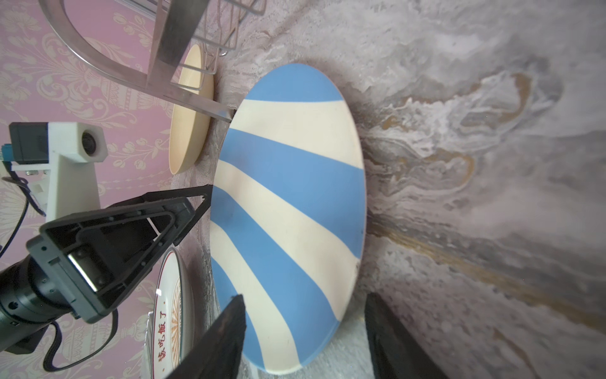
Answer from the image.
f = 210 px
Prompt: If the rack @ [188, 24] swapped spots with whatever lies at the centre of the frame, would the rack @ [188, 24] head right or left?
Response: right

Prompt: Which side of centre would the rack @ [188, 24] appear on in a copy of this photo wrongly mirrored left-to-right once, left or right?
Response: right

